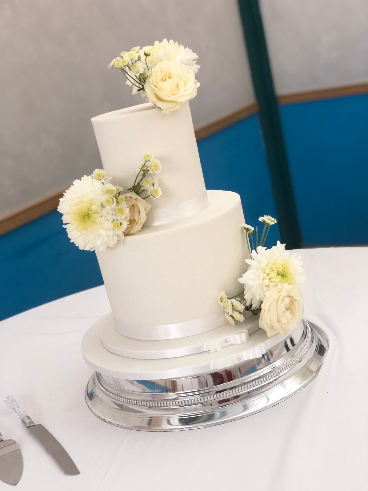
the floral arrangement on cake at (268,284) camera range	115.1 centimeters
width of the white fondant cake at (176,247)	22.9 centimeters
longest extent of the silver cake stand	35.2 centimeters
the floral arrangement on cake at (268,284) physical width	12.0 centimeters
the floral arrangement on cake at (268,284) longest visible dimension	17.9 centimeters
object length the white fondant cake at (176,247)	36.0 centimeters
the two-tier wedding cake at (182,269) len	58.0 centimeters
